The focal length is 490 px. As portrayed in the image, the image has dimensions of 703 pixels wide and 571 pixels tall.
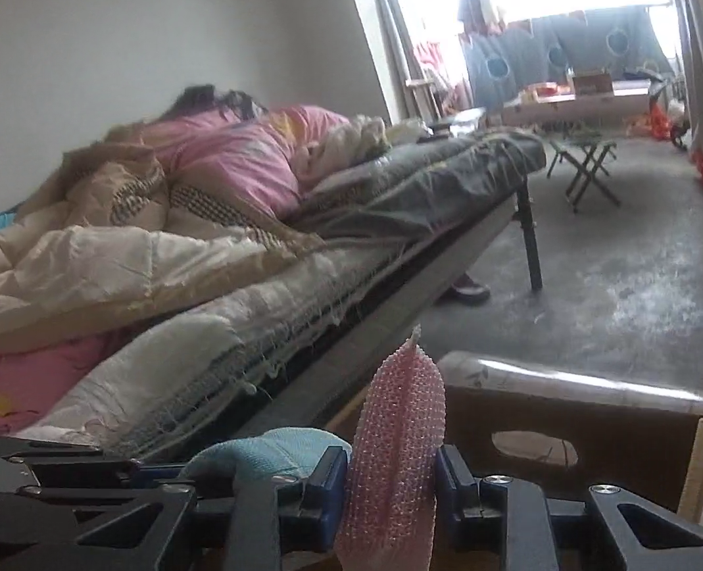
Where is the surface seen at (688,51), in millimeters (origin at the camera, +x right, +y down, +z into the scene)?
(1546, -1175, 1725)

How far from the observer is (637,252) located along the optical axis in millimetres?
1482

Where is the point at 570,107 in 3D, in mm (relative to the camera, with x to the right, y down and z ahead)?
(1042, -898, 2119)

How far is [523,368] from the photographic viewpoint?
52.6cm

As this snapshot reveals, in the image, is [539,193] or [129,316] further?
[539,193]

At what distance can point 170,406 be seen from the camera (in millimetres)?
563

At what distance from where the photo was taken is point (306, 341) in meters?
0.701

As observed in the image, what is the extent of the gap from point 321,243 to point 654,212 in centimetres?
162.1

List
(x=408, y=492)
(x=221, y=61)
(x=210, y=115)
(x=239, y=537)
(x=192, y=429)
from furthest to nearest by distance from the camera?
(x=221, y=61) → (x=210, y=115) → (x=192, y=429) → (x=408, y=492) → (x=239, y=537)

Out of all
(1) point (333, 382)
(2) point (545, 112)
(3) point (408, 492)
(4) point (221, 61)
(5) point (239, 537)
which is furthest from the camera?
(4) point (221, 61)

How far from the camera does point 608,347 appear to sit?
1.110m

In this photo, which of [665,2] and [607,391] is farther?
[665,2]

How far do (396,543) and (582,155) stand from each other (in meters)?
2.396

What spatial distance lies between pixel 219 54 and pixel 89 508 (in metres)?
2.974

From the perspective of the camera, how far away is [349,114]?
10.021 feet

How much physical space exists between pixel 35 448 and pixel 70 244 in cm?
55.9

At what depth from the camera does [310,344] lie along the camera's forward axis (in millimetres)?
710

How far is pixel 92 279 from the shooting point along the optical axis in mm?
635

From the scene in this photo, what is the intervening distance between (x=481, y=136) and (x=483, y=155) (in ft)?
0.468

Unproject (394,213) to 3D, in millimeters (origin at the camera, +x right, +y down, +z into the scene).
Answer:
(74, -127, 858)

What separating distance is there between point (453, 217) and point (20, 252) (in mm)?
833

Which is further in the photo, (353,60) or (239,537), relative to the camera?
(353,60)

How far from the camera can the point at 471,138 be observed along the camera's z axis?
3.831 feet
